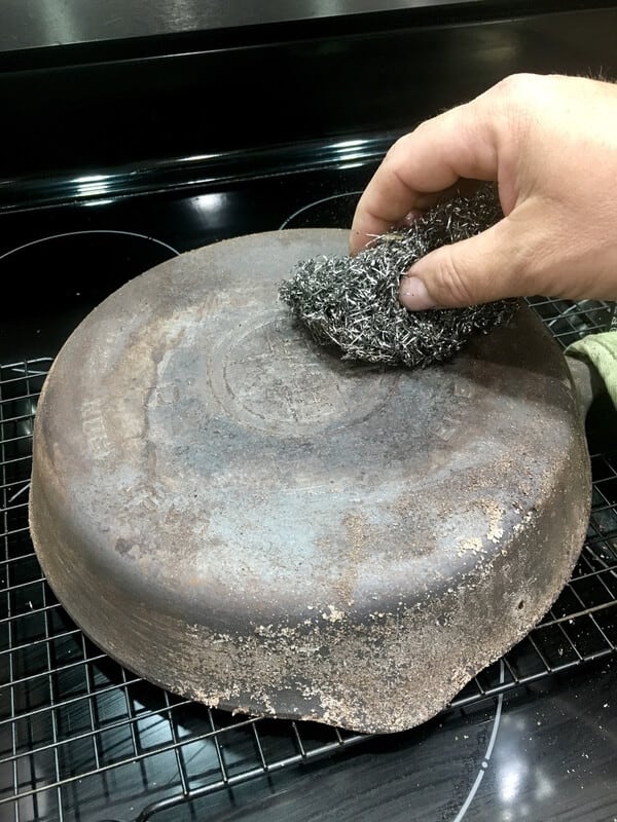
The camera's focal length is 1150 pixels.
- real distance the cast iron pan at (301, 496) to pixel (136, 649) (inches): 4
- direct distance pixel (383, 515)–pixel (574, 253) (inches): 6
- lens-to-cast iron pan distance (inches): 21
- depth at pixel (383, 515) (inches): 21
- sensor-to-pixel (136, 649) distance (inches): 22
- pixel (468, 623) depth (from camera) (inches): 21
